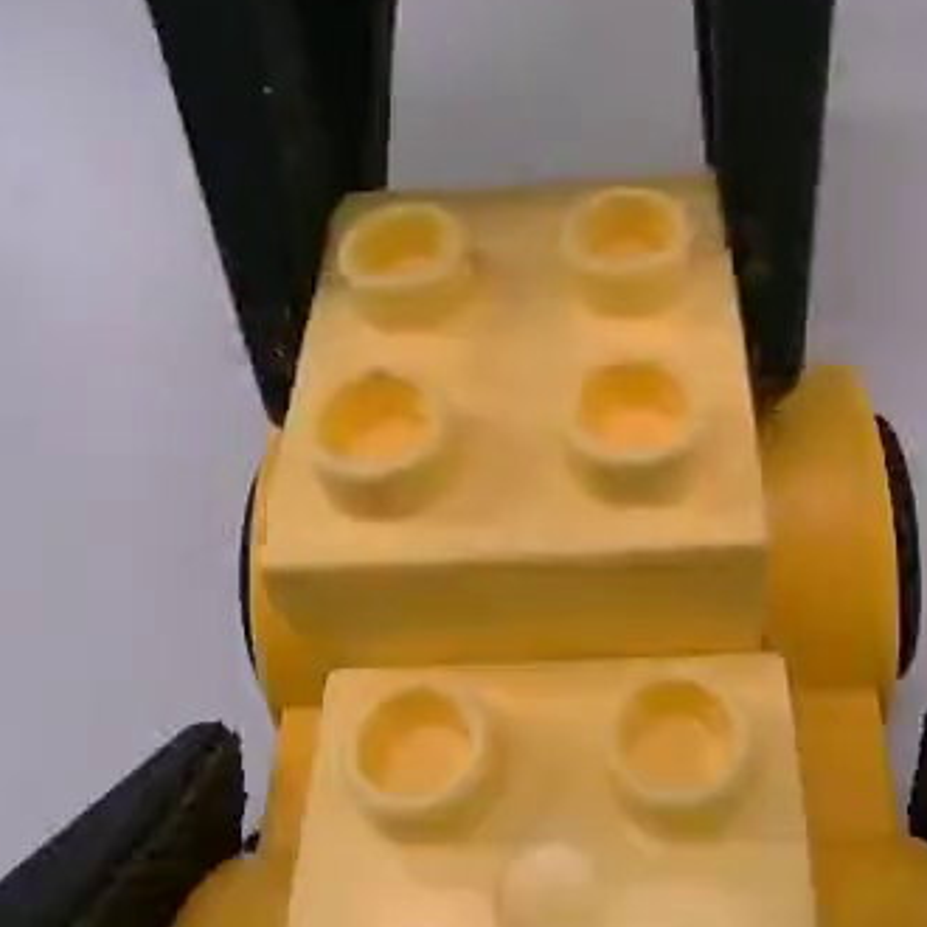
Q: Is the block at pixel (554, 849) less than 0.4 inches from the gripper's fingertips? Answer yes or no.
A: No
